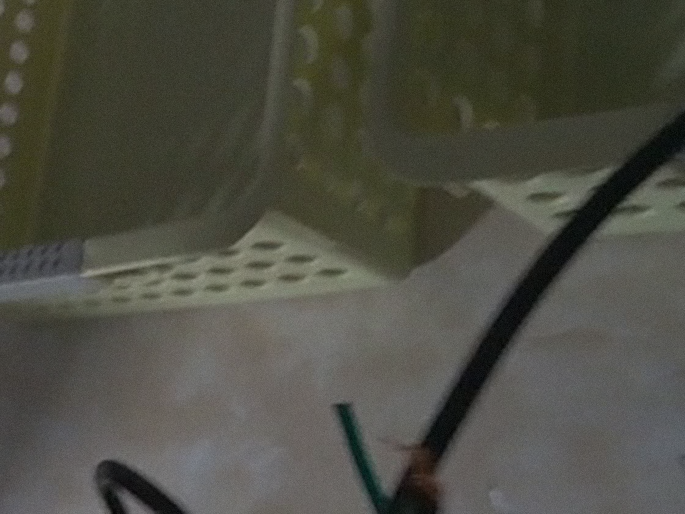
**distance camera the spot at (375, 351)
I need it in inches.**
11.7 in, roughly.

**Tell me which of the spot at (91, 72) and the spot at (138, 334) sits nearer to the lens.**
Looks like the spot at (138, 334).

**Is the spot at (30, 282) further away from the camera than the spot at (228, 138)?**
no

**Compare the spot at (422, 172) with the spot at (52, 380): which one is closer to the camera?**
The spot at (422, 172) is nearer the lens.

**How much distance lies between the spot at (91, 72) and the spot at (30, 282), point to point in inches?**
It comes to 6.8 in.

